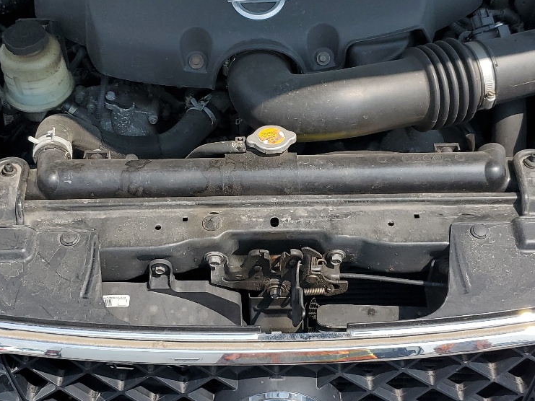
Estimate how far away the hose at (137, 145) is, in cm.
124.1
